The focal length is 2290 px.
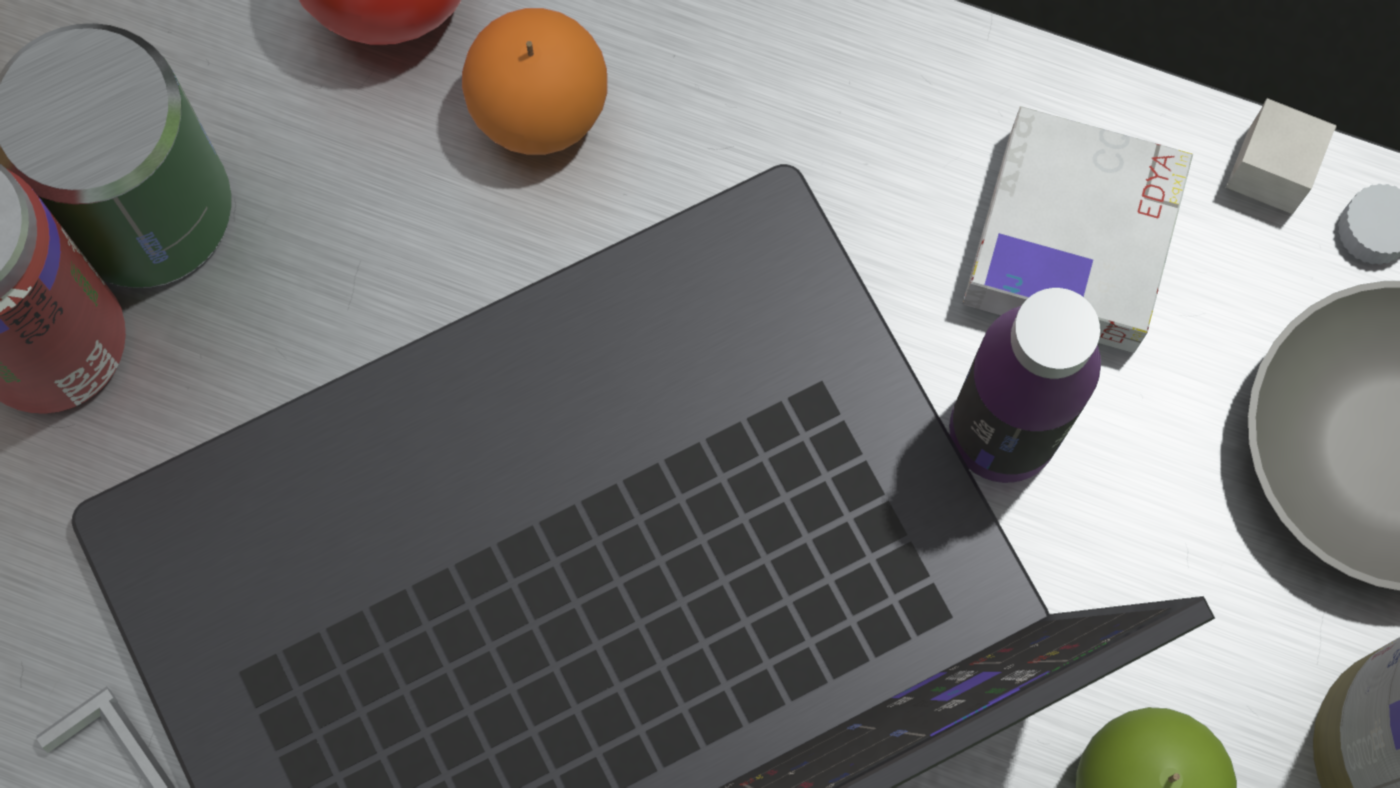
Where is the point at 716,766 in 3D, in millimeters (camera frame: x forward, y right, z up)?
(904, 7, -147)

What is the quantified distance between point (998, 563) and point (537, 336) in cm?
21.1

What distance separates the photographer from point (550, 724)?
908 millimetres

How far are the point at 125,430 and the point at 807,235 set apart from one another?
0.968 feet

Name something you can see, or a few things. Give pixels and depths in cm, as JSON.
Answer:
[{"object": "box", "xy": [1080, 222], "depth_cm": 94.7}, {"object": "cap", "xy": [1372, 224], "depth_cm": 96.4}]

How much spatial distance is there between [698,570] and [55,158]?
296 mm

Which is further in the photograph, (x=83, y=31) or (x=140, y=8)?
(x=140, y=8)

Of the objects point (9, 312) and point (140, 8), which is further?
point (140, 8)

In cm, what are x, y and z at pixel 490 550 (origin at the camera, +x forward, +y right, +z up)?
(92.5, -8.5, -6.3)

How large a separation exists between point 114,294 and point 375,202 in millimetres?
116

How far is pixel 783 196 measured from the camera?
0.968 m

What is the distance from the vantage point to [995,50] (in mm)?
1000

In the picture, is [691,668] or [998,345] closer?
[998,345]

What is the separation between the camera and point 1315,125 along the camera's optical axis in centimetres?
95.8

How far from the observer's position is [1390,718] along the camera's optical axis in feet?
2.684

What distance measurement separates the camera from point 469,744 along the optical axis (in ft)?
2.967

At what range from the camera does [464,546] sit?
3.041 feet

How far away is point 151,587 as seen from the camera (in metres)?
0.922
